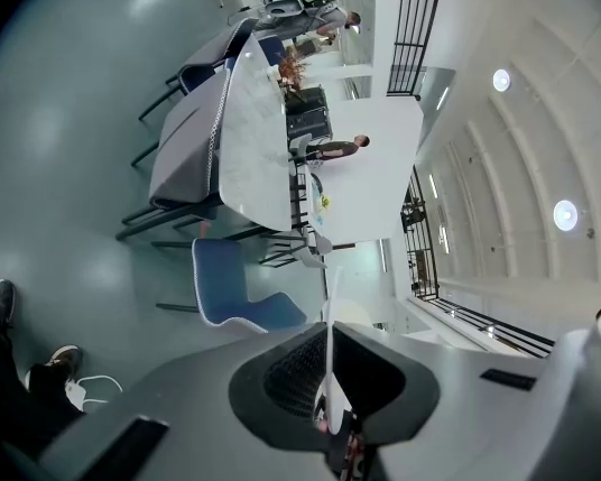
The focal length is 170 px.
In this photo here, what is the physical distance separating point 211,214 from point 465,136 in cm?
766.4

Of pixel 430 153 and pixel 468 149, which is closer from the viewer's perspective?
pixel 468 149

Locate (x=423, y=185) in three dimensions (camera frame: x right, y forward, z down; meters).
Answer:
(5.104, 5.791, -2.358)

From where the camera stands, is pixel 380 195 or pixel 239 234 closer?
pixel 239 234

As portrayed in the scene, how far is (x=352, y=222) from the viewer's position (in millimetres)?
3490

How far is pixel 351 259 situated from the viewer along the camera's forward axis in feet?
18.071

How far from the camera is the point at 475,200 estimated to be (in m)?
3.873

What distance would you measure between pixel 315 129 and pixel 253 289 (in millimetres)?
3347

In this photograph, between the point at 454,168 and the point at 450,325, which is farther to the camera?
the point at 454,168

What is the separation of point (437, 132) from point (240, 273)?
25.275 feet

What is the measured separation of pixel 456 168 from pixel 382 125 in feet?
13.232

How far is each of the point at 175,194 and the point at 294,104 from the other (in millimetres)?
4007

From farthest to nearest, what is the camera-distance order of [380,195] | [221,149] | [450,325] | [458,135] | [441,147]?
1. [441,147]
2. [458,135]
3. [380,195]
4. [450,325]
5. [221,149]

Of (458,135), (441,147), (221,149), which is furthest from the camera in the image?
(441,147)

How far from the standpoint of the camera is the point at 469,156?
377.7 centimetres

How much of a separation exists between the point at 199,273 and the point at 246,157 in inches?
20.58

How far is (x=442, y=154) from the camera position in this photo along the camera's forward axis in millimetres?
5199

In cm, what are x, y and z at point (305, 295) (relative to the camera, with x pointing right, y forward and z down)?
(9.4, 360.0, 120.1)

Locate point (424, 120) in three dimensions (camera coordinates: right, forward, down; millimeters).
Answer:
(4574, 4574, -4678)

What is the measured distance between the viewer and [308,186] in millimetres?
1743

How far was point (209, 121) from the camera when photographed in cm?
34.3

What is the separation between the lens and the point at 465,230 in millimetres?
4525

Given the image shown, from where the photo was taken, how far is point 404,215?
4.659 m
